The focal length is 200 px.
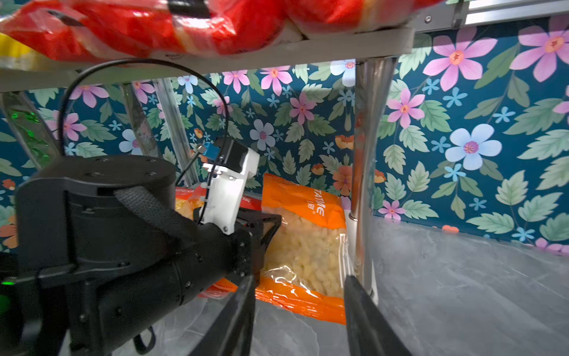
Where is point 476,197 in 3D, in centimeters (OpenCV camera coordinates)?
(38.9, 5.3, 43.3)

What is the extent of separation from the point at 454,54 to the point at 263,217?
42.8 centimetres

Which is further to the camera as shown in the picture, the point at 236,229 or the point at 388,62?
the point at 236,229

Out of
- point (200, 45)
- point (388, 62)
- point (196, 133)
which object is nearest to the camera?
point (200, 45)

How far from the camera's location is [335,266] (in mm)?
269

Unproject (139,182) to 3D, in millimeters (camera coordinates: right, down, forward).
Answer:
(-94, 6, 117)

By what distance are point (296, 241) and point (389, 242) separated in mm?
254

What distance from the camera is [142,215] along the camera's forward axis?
118mm

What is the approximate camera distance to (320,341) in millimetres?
285

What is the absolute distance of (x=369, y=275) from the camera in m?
0.252

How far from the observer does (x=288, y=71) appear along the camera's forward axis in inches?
19.40

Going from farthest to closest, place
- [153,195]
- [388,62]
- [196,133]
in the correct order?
[196,133], [388,62], [153,195]

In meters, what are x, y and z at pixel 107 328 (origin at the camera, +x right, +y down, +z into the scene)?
(-0.117, 0.090, 0.122)

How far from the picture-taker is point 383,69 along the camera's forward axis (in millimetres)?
156

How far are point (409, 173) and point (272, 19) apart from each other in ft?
1.541

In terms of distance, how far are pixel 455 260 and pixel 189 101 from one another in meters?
0.812

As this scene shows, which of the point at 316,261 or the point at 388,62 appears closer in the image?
the point at 388,62

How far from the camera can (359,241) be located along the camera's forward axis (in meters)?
0.231

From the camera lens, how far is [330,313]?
23.8cm

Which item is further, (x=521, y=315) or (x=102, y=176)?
(x=521, y=315)

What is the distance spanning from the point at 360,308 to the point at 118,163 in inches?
6.59

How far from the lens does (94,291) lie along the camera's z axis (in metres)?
0.120

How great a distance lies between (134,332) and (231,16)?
0.189 metres
